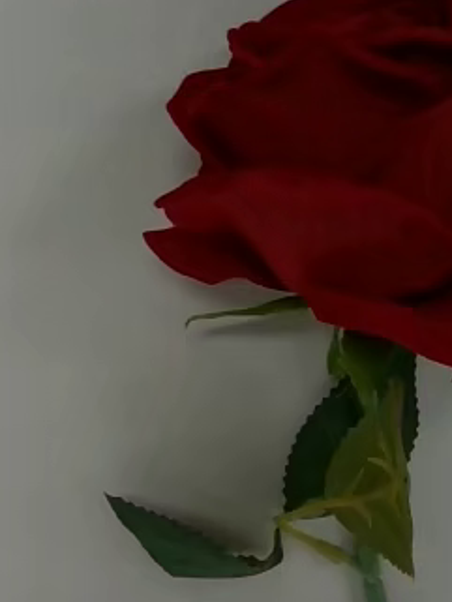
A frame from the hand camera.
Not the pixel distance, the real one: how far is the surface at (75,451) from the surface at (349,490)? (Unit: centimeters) 7.3 centimeters
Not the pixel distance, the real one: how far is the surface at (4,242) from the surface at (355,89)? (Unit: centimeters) 9.2 centimeters
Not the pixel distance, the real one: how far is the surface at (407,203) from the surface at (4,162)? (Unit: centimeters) 9.9 centimeters
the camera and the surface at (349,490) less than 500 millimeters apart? yes
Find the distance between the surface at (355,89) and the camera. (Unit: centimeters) 15.0 centimeters
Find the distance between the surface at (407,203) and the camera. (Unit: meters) 0.141 meters
